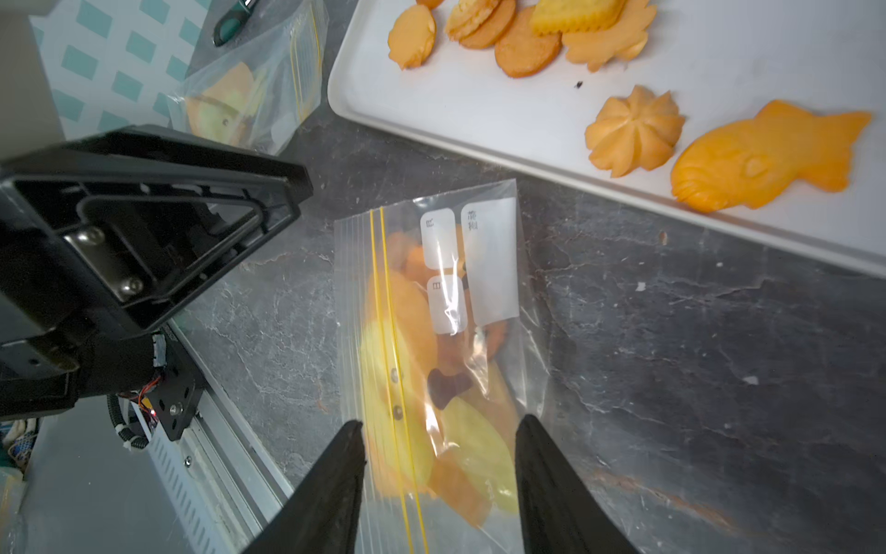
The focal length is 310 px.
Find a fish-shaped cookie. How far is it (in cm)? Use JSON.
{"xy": [739, 166], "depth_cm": 13.1}
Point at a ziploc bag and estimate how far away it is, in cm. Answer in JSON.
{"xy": [244, 102], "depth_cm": 35.4}
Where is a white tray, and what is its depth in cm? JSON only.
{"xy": [733, 54], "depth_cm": 15.0}
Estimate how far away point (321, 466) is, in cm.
7.7
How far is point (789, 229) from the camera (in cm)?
13.3
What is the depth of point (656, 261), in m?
0.156
